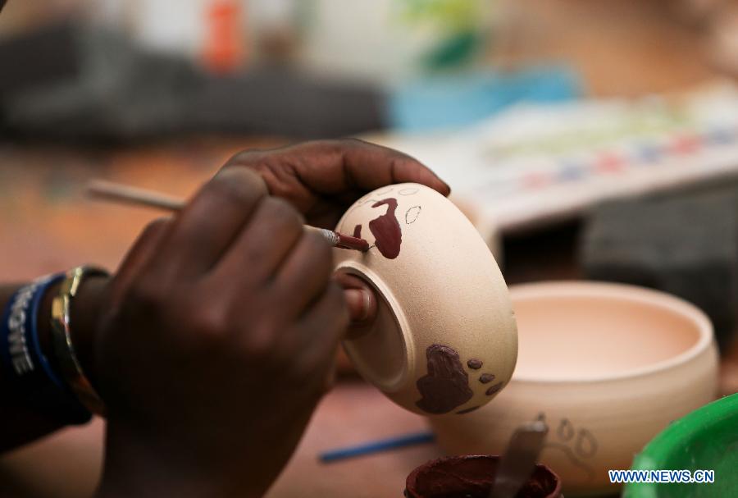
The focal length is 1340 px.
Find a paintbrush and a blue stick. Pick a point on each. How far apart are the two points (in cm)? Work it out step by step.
Paintbrush: at (178, 204), depth ≈ 69.3 cm
Blue stick: at (377, 446), depth ≈ 76.5 cm
Offset in the image plane ≈ 17.1 cm
Depth offset = 76.5 - 69.3 = 7.2 cm
Total distance = √(offset in the image plane² + depth offset²) = √(17.1² + 7.2²) = 18.6 cm
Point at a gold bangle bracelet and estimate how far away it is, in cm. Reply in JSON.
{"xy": [66, 341], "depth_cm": 67.7}
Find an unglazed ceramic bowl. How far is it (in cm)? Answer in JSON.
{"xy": [429, 303], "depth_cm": 62.3}
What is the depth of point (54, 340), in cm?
68.3
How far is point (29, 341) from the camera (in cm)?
69.4
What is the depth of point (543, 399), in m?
0.658
